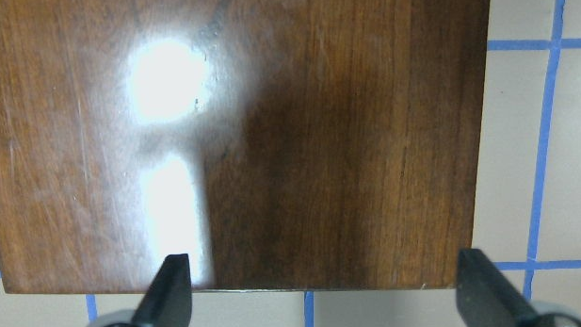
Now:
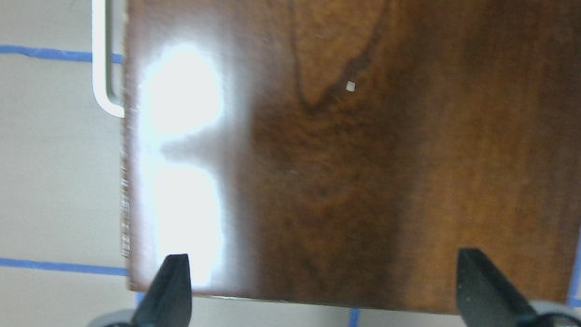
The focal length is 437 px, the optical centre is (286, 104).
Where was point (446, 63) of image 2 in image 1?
[304, 22]
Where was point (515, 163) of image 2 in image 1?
[394, 123]
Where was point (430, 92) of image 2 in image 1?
[291, 55]
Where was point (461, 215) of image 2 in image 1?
[344, 183]
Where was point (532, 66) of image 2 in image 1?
[397, 17]
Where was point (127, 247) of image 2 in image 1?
[2, 246]
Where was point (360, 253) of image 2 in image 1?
[243, 232]
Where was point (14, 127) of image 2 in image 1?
out of view
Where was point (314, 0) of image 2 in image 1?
out of view
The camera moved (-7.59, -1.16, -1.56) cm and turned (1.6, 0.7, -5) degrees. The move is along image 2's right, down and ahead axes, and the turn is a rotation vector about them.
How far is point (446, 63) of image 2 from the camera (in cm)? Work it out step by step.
Same point in image 1: (304, 22)
Lens distortion: small
Without the rotation = (304, 22) rotated by (-1.6, -0.7, 5) degrees = (305, 36)
Parallax in x = 305 − 446 = -141 px
Pixels from centre = 305 − 286 = 19 px
Depth = (focal length × move right − pixels from centre × move ahead) ÷ parallax = (437 × (-7.59) − 19 × (-1.56)) ÷ (-141) = (-3316.83 − (-29.64)) ÷ (-141) = -3287.19 ÷ (-141) = 23.3 cm
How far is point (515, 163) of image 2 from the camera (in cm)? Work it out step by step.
Same point in image 1: (394, 123)
Lens distortion: small
Without the rotation = (394, 123) rotated by (-1.6, -0.7, 5) degrees = (386, 144)
Parallax in x = 386 − 515 = -129 px
Pixels from centre = 386 − 286 = 100 px
Depth = (focal length × move right − pixels from centre × move ahead) ÷ parallax = (437 × (-7.59) − 100 × (-1.56)) ÷ (-129) = (-3316.83 − (-156)) ÷ (-129) = -3160.83 ÷ (-129) = 24.5 cm
